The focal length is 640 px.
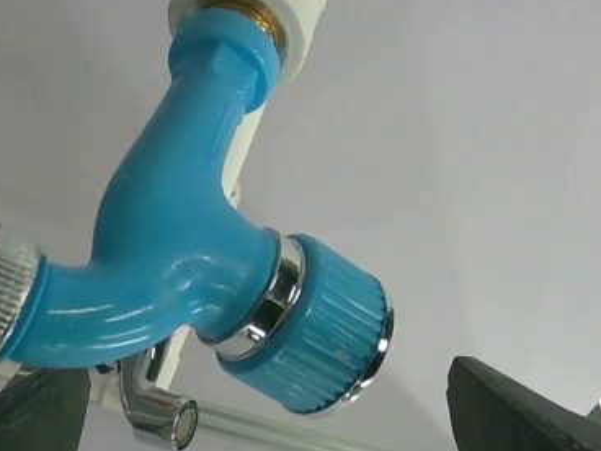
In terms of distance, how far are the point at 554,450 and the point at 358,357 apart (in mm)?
52

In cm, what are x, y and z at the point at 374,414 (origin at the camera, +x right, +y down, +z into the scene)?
(9.9, 25.1, 83.9)

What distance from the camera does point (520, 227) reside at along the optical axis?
67.6cm

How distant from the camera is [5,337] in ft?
0.365

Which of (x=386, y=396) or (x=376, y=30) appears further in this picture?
(x=386, y=396)

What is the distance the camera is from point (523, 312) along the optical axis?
0.740m

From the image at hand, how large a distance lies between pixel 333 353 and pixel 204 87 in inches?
2.63

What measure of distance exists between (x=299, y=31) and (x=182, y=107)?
4.2 centimetres

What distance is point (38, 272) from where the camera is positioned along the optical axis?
0.115 meters

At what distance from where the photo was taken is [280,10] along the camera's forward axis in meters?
0.162

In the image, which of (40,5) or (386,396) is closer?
(40,5)

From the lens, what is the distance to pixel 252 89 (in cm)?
15.9

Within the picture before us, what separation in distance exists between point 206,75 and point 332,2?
43.7 cm

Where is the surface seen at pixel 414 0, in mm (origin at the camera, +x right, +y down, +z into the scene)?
(95, -188, 554)

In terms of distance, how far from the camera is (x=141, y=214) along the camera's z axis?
4.93 inches

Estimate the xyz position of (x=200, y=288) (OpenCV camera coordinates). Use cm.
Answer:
(-2.0, 1.3, 12.7)

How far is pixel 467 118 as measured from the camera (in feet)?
2.003

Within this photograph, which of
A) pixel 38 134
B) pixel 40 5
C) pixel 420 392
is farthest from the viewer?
pixel 420 392

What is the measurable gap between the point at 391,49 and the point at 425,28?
33mm

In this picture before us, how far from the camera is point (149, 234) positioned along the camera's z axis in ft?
0.406

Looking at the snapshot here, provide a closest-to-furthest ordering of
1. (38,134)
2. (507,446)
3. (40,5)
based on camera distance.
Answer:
1. (507,446)
2. (40,5)
3. (38,134)

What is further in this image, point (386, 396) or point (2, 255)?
point (386, 396)

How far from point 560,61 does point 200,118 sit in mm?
518
